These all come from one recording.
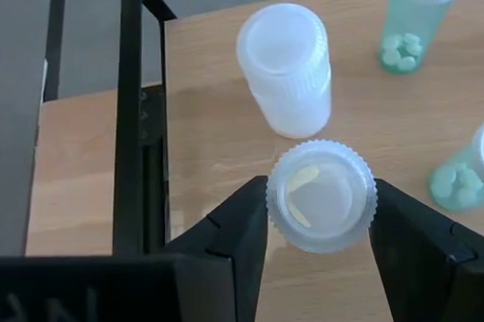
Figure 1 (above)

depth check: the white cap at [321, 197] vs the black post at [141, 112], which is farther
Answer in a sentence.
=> Comparing the white cap at [321, 197] with the black post at [141, 112], the object at greater depth is the black post.
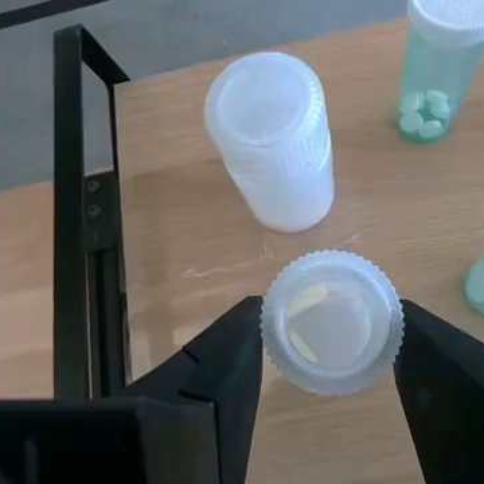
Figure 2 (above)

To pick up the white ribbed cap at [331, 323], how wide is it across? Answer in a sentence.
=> The real-world width of the white ribbed cap at [331, 323] is close to 0.03 m.
